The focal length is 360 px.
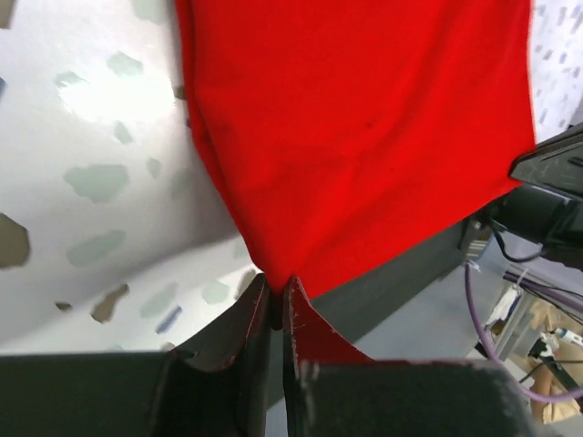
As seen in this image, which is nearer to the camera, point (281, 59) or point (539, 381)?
point (281, 59)

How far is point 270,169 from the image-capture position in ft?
0.489

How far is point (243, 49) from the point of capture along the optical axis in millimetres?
129

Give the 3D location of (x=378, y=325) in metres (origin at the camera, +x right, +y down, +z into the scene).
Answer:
(0.084, 0.107, 0.365)

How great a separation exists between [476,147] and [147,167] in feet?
0.639

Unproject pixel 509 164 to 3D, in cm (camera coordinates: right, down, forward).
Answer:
(14.5, -3.9, 24.0)

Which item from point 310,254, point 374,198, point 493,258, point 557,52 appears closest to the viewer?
point 310,254

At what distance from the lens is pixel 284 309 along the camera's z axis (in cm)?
10.4

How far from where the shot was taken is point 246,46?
0.426 feet

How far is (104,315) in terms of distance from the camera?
0.482 ft

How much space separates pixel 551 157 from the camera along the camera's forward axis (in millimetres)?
232

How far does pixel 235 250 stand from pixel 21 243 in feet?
0.296

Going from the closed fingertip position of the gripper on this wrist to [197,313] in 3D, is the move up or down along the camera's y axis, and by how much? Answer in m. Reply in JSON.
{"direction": "down", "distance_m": 0.024}

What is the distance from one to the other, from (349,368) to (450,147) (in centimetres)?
20.9

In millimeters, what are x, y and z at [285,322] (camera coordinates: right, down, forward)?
(-3, 27, 95)

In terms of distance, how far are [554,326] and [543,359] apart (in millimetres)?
154

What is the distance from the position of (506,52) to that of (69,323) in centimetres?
27.6

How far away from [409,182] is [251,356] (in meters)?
0.158

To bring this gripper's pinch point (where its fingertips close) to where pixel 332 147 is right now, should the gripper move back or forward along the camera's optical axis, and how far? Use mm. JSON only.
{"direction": "forward", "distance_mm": 20}

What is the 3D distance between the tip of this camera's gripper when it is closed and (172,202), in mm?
54

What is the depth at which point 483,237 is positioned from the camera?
1.590ft

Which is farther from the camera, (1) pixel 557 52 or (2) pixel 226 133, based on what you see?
(1) pixel 557 52

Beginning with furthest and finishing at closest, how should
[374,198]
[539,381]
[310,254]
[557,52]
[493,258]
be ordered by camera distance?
[539,381], [493,258], [557,52], [374,198], [310,254]

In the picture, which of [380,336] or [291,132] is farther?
[380,336]

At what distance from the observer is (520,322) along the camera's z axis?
1187 millimetres

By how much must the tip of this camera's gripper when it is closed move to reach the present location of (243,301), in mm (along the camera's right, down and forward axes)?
(-8, 0, -40)

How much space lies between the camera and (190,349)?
0.244ft
